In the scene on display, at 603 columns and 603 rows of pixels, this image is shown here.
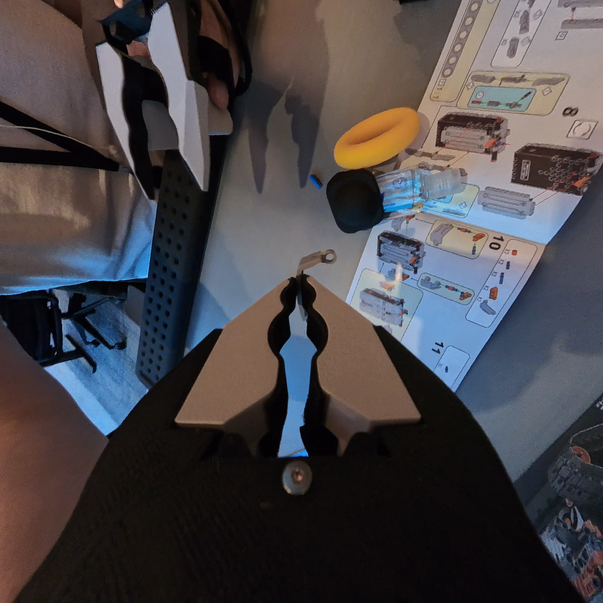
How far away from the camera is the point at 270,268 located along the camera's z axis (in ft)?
1.020

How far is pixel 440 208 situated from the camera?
209 mm

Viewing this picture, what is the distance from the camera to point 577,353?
7.31 inches

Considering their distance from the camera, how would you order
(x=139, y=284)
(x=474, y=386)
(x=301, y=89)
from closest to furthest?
(x=474, y=386) < (x=301, y=89) < (x=139, y=284)

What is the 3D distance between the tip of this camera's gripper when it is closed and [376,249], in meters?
0.119

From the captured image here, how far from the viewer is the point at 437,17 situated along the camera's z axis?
0.197m

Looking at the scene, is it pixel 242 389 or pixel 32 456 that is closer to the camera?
pixel 242 389

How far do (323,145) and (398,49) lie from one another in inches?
3.60

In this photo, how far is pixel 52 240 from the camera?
32.3cm

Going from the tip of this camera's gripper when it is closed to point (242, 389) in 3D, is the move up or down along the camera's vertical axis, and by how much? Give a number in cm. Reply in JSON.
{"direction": "down", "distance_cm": 3.8}

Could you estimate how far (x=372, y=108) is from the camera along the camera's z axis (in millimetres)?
230

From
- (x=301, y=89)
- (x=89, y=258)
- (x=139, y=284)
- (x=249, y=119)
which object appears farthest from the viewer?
(x=139, y=284)

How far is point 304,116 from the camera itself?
10.31 inches

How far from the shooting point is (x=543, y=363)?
0.196 m

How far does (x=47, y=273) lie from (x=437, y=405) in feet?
1.571

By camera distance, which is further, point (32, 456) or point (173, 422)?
point (32, 456)

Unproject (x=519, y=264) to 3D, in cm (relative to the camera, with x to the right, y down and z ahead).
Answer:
(16.2, -2.7, 18.8)

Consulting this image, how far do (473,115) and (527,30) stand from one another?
5.5cm

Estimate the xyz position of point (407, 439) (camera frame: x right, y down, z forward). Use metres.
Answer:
(0.025, 0.033, 0.060)

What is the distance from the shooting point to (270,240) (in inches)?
12.01

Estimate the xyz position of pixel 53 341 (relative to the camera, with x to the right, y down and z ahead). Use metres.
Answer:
(-1.621, 0.264, 1.652)

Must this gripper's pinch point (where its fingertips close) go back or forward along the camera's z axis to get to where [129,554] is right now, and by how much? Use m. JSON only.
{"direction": "back", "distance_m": 0.112}

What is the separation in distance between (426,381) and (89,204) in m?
0.443

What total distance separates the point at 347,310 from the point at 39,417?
0.916 feet

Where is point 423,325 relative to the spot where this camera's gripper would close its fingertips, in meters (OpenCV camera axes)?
(0.113, 0.035, 0.078)

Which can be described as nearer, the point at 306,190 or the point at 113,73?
the point at 113,73

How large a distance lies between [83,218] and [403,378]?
43.7 cm
